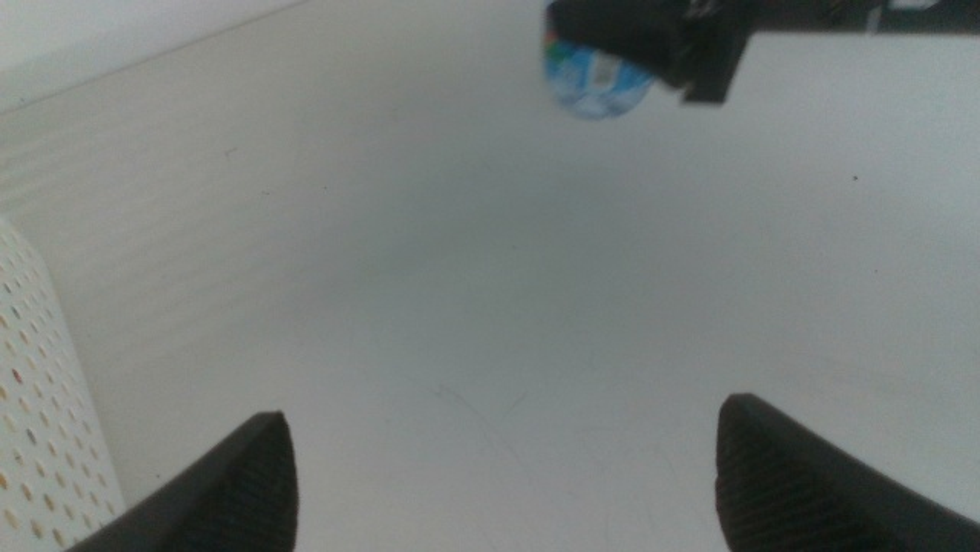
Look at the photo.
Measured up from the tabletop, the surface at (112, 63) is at 16 mm.
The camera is 366 mm above the tabletop.
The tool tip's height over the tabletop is 248 mm.
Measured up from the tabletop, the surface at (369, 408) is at 0 mm.
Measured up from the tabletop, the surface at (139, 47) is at 21 mm.
